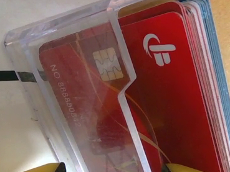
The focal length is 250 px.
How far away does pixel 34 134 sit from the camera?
0.102 metres

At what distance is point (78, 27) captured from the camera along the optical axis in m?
0.082

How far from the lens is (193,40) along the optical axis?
0.071 metres

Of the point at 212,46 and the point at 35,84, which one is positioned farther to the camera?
the point at 35,84

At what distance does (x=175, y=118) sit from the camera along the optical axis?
80mm

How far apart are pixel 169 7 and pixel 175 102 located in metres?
0.029

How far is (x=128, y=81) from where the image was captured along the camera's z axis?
0.261 feet

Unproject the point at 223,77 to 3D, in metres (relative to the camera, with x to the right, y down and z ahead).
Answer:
(0.036, -0.003, 0.081)

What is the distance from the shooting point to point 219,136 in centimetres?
8.0

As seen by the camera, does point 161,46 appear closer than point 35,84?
Yes

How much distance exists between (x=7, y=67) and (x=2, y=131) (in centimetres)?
2.5

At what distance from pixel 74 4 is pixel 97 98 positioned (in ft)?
0.162

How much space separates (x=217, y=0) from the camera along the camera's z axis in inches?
3.51

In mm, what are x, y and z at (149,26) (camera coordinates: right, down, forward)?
(10, -17, 72)

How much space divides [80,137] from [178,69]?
0.164 ft

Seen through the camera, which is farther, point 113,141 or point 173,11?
point 113,141

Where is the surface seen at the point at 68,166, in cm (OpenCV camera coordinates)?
(-2.1, 3.7, 11.1)

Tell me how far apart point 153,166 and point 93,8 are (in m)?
0.073

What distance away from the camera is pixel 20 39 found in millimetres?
97

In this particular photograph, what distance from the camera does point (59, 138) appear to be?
10.8 centimetres
